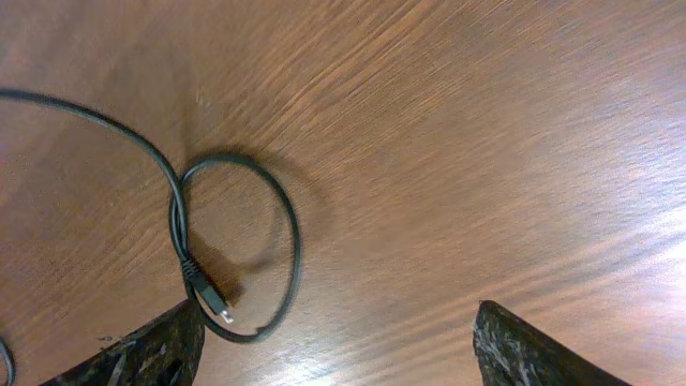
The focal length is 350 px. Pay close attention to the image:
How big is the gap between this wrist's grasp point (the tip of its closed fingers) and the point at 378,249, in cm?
12.5

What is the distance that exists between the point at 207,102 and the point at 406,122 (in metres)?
0.123

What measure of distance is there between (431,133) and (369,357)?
0.525ft

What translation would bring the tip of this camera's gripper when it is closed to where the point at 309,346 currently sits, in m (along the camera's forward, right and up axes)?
(0.158, -0.022, -0.078)

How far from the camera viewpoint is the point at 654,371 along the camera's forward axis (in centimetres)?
19.9

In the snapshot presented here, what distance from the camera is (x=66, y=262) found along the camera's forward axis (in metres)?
0.287

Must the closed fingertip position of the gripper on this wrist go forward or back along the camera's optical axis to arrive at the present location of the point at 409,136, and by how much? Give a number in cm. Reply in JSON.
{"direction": "forward", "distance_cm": 9.9}

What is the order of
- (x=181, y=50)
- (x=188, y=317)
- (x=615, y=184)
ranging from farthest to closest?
(x=181, y=50) → (x=615, y=184) → (x=188, y=317)

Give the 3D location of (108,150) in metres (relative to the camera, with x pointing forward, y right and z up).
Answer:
(0.244, -0.163, 0.029)

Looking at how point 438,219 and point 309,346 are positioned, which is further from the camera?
point 309,346

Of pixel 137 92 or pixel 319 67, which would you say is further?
pixel 137 92

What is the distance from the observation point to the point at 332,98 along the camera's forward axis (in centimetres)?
19.7

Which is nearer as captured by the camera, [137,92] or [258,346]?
[137,92]

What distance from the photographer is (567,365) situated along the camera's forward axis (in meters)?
0.061

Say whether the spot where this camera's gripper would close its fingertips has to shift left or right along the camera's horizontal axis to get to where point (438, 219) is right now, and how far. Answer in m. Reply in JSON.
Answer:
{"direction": "right", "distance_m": 0.058}

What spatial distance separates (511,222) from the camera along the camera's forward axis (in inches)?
7.64

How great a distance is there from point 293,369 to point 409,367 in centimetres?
8.8

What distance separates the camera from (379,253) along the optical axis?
0.716 feet

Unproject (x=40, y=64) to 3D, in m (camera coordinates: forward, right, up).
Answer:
(0.237, -0.206, 0.087)

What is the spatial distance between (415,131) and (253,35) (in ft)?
0.350

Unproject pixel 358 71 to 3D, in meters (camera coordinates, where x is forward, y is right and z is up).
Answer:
(0.190, 0.010, 0.066)

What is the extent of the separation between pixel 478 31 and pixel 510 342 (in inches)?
5.96

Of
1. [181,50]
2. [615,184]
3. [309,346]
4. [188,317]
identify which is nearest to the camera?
[188,317]

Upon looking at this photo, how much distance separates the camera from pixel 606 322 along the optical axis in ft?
0.648

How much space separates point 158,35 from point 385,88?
0.469 feet

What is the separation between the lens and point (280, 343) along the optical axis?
25.8cm

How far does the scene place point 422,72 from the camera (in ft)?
0.599
